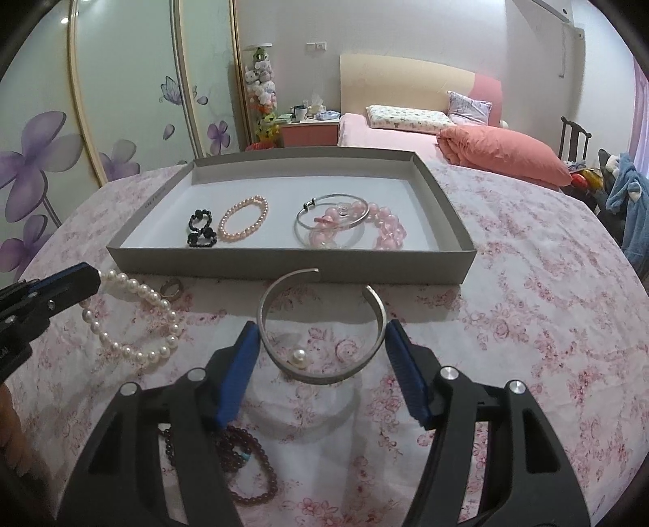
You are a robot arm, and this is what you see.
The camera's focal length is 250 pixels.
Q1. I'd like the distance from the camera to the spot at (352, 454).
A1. 9.9 centimetres

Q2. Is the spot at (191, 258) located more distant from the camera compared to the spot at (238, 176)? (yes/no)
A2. no

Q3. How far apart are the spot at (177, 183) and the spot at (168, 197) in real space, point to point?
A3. 2.9 centimetres

